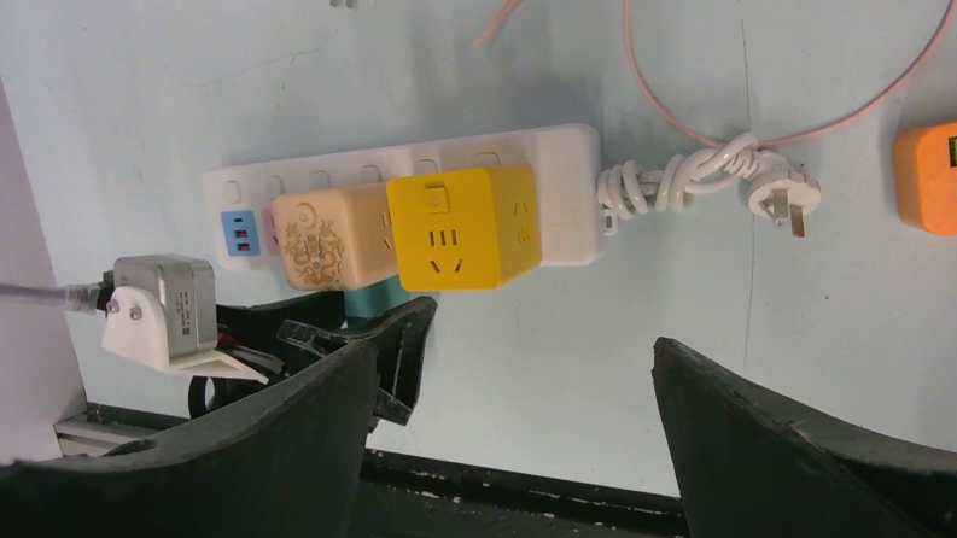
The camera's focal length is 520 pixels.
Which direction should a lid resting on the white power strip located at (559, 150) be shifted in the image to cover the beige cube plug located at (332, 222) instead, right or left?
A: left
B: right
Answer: A: left
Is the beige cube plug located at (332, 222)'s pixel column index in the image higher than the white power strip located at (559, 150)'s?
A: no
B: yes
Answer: A: no
